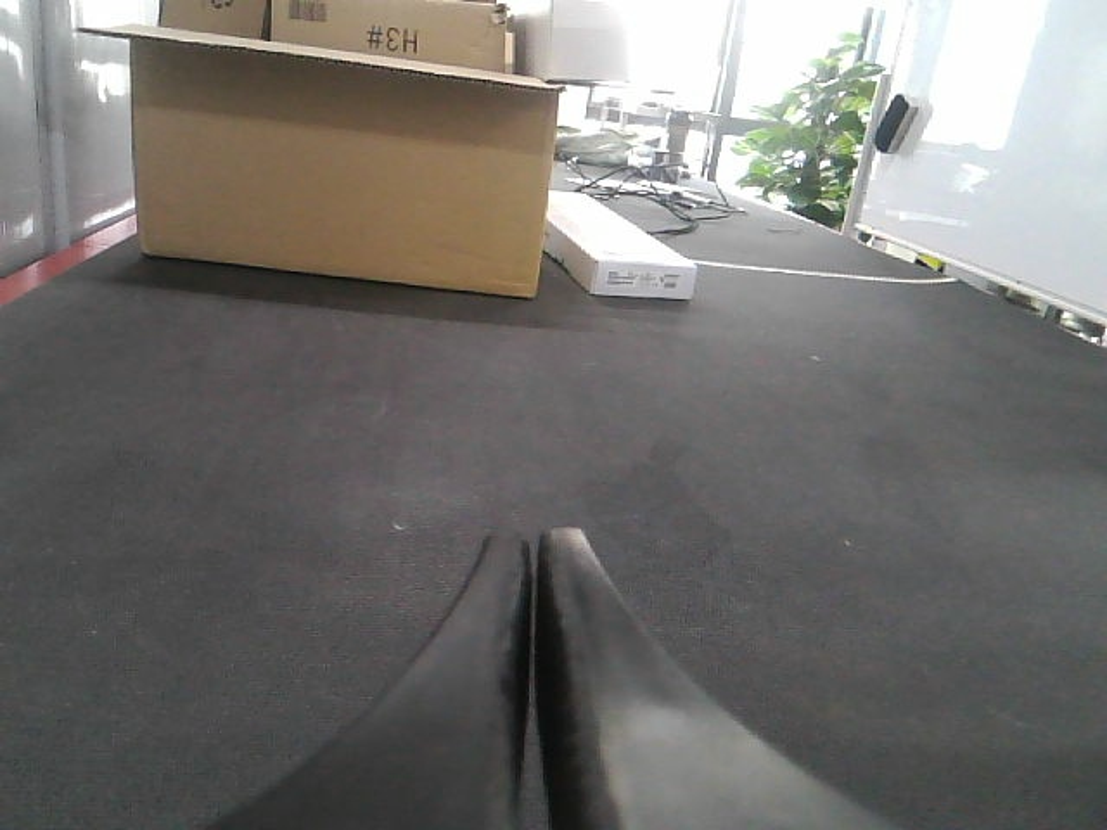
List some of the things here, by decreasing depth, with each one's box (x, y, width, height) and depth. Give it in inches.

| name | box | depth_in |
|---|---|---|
| black whiteboard eraser | [873, 93, 45, 59] | 67.1 |
| whiteboard | [858, 0, 249, 322] | 55.8 |
| long white box | [543, 190, 154, 109] | 42.7 |
| brown cardboard box | [90, 26, 469, 271] | 36.7 |

